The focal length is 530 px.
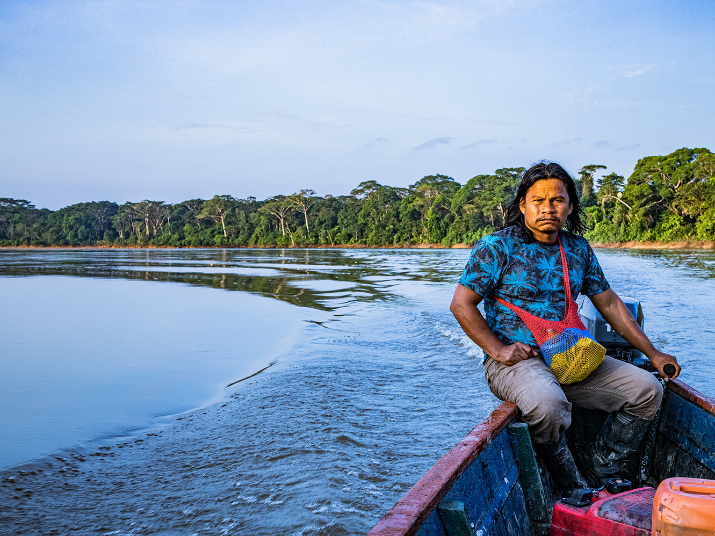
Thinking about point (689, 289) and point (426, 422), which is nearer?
point (426, 422)

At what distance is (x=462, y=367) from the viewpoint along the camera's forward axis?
621cm

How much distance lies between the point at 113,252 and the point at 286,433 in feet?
217

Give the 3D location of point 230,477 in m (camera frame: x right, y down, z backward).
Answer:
(-0.80, 1.31, -3.31)

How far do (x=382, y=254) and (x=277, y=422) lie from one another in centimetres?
4238

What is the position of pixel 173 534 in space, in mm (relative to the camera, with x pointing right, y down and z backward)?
(-931, 1346, -2678)

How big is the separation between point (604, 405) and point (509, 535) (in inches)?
33.1

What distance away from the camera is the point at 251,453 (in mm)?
3700

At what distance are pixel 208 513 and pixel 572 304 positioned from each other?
2197 millimetres

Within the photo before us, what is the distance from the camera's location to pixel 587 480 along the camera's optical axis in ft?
8.49

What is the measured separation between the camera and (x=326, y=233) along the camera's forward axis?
74027 mm

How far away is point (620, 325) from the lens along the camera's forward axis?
2.59 meters

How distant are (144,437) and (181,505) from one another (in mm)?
1272

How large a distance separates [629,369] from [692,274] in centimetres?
1790

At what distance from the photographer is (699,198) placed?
3947 cm

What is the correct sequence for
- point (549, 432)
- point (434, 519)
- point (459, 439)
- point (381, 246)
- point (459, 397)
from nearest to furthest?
1. point (434, 519)
2. point (549, 432)
3. point (459, 439)
4. point (459, 397)
5. point (381, 246)

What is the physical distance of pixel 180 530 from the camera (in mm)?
2714

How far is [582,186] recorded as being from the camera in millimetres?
53901

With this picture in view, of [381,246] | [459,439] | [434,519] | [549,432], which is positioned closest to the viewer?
[434,519]

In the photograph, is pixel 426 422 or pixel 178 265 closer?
pixel 426 422

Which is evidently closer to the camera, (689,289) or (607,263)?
(689,289)

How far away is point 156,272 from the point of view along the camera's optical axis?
22.5m

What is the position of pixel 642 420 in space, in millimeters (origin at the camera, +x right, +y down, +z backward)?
(1292, 689, -2358)
